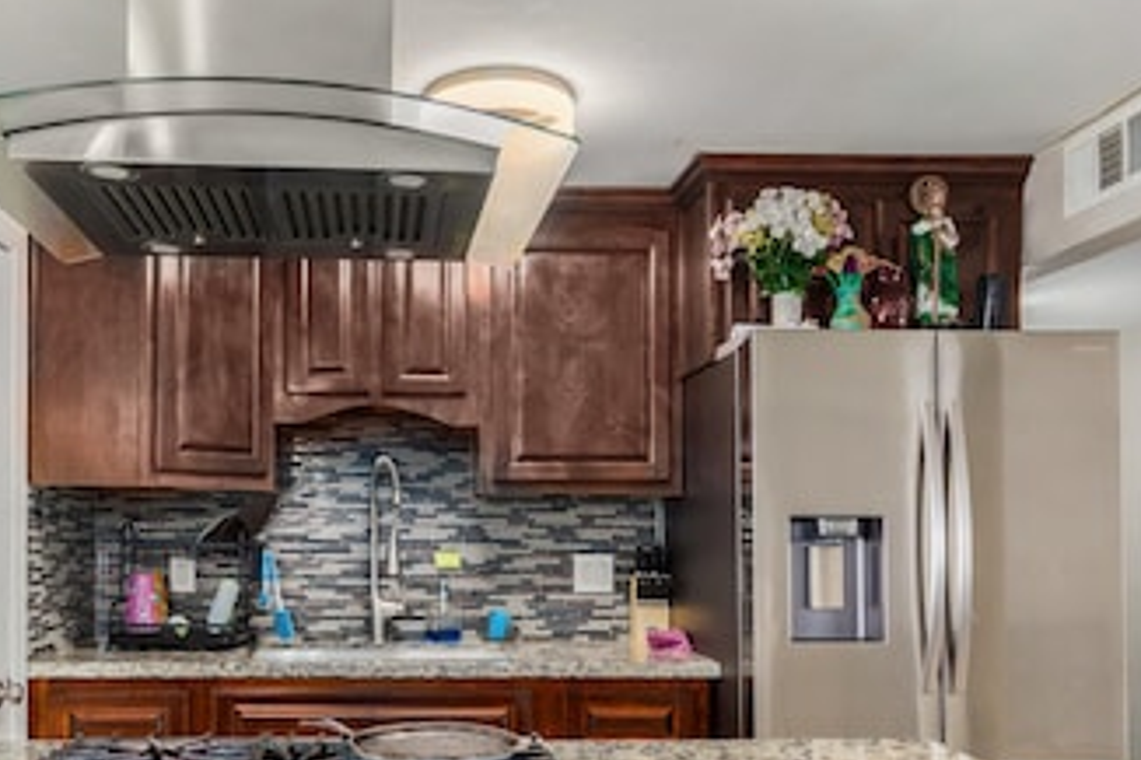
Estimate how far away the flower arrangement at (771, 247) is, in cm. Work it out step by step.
Opposite edges: (707, 238), (852, 238)
True size ≈ 39.2 cm
Size in the image = 852 - 707 = 145 px
Focal length ≈ 1150 px
Distance from the camera = focal length · true size / size in the image = 1150 · 39.2 / 145 = 310.9 cm
